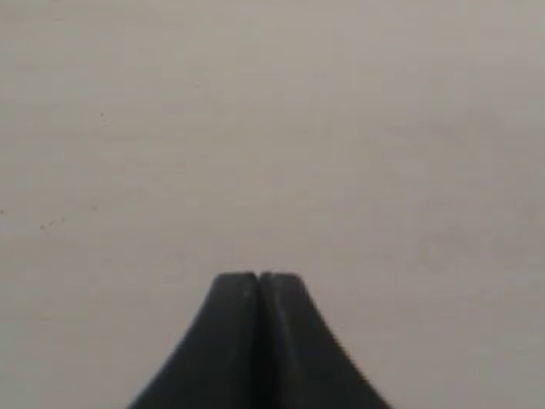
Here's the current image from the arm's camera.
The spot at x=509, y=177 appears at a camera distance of 0.446 m.
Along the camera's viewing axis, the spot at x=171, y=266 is 0.359 m out.
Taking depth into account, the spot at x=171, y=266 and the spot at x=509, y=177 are 0.211 m apart.
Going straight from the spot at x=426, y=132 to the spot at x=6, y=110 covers 0.255 m.
